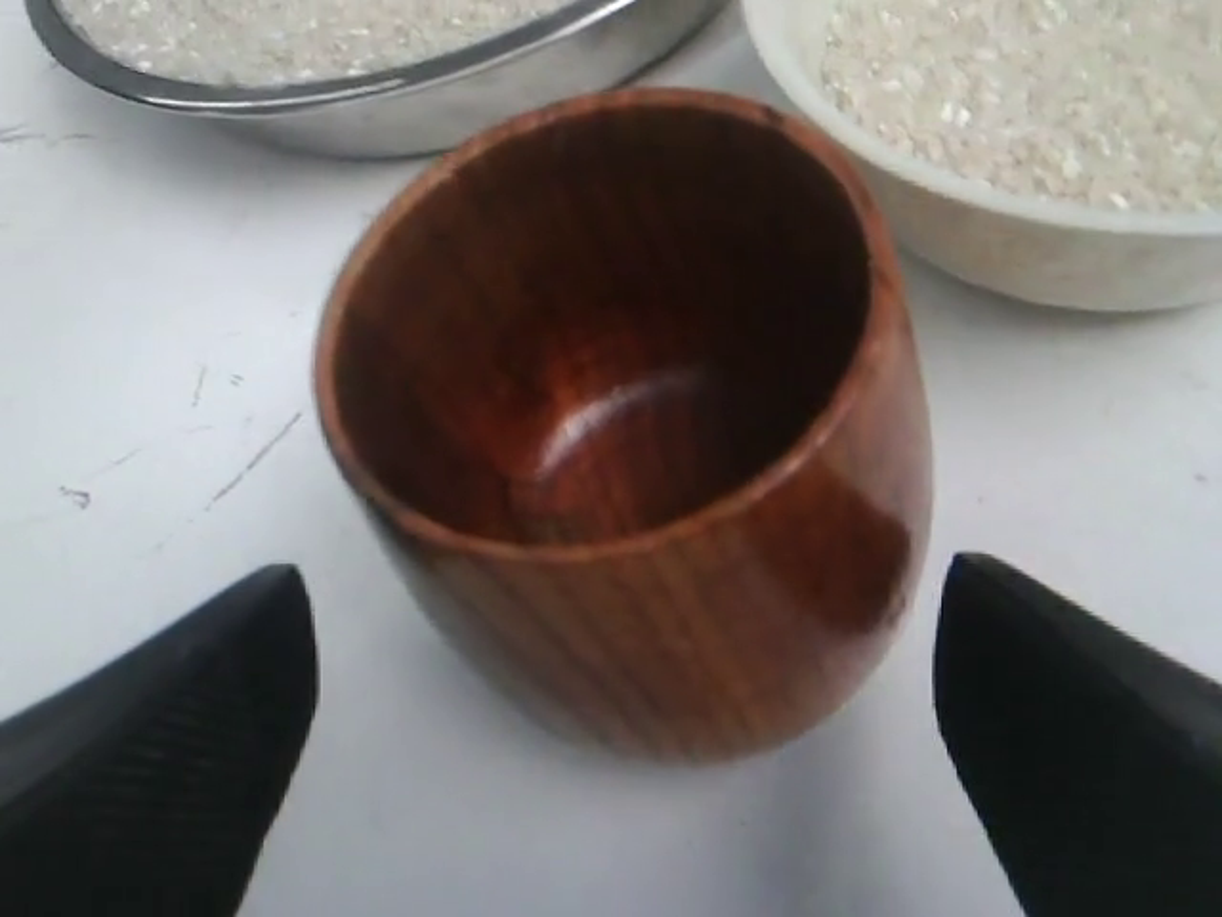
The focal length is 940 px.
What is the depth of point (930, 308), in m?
0.189
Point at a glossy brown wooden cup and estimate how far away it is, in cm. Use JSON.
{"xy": [621, 400], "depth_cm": 15.5}
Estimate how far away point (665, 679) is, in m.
0.106
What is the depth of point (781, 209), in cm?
12.1
